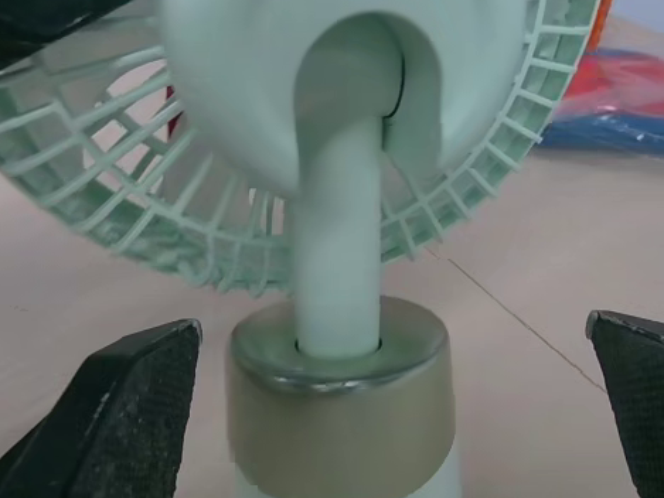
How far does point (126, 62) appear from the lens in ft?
0.30

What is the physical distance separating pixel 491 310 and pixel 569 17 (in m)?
0.18

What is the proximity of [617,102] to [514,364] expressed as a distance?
217 mm

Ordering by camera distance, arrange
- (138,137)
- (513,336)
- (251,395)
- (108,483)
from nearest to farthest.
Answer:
(108,483) → (138,137) → (251,395) → (513,336)

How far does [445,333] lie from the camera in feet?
0.43

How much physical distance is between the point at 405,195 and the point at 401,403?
0.150 ft

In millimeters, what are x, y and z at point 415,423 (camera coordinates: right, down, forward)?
(18, 38, 119)

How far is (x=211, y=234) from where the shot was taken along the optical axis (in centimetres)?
11.4

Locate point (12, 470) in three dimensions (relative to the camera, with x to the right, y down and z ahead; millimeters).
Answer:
(-34, 23, 58)

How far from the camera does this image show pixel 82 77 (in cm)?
9.1

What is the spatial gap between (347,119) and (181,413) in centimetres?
5.3

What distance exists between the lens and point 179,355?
8.9cm

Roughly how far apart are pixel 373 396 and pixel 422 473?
28 millimetres

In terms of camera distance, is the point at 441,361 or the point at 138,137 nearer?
the point at 138,137

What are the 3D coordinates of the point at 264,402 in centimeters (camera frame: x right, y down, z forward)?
(-1.4, 3.3, 11.6)

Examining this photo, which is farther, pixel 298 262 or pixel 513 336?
pixel 513 336

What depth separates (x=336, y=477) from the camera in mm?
116

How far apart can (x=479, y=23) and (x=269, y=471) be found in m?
0.10

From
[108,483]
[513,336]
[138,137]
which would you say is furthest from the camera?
[513,336]

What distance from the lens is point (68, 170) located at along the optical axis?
9.7 centimetres

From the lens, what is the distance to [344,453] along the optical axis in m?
0.11

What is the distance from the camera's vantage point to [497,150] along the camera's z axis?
12.6 centimetres

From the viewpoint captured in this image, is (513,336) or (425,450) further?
(513,336)
